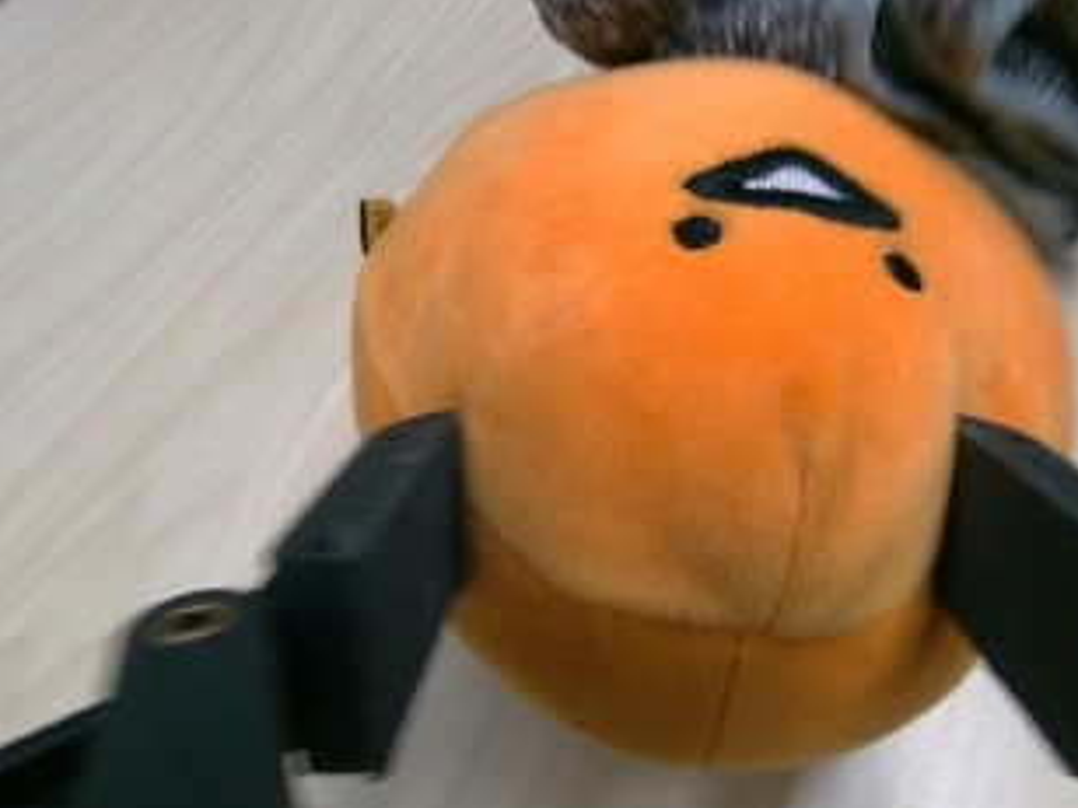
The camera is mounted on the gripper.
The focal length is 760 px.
Input: open gripper how much for the orange plush?
Output: around 86 mm
Input: How far back from the lens is the orange plush?
Output: around 84 mm
